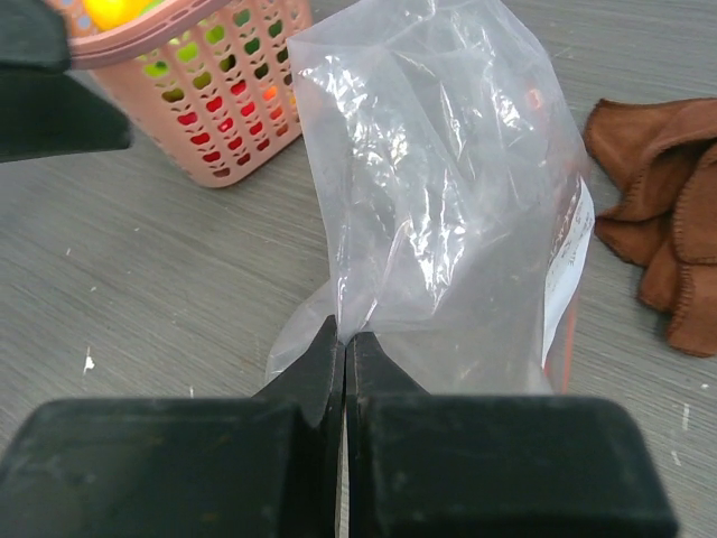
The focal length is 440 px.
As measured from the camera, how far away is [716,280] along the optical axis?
0.880ft

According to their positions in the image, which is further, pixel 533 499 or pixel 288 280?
pixel 288 280

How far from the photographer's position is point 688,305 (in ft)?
0.86

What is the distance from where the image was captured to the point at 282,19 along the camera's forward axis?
31.1 cm

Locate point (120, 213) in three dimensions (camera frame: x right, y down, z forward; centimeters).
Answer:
(-22.4, -5.8, 42.2)

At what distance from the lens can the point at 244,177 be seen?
416mm

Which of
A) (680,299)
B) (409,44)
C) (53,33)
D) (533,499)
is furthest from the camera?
(680,299)

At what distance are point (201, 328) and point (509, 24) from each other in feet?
0.96

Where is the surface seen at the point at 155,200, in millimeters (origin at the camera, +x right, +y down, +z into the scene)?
(-190, -71, 422)

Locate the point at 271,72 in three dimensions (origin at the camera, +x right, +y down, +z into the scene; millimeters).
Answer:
(-62, -156, 338)

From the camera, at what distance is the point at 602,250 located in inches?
12.91

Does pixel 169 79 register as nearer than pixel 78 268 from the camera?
Yes

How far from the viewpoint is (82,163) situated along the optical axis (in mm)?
463

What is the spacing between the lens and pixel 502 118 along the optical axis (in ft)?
0.64

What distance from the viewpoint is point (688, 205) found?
281mm

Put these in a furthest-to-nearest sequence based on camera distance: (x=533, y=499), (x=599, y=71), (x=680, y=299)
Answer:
(x=599, y=71) → (x=680, y=299) → (x=533, y=499)

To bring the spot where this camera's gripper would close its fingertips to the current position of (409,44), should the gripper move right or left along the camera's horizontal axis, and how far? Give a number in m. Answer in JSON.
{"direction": "right", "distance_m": 0.028}

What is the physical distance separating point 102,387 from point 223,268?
0.433ft

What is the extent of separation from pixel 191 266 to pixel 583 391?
1.043ft

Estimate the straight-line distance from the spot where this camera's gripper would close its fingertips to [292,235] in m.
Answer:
0.24

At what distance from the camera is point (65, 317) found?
0.38 metres

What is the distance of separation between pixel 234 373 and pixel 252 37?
0.792 feet

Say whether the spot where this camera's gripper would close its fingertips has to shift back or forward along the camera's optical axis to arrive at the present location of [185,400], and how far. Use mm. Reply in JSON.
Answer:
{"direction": "back", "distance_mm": 114}

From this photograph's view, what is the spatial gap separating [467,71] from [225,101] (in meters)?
0.20

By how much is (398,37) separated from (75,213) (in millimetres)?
377

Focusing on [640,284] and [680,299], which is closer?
[680,299]

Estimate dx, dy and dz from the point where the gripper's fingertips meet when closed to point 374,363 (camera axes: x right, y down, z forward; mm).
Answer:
(7, 3, -49)
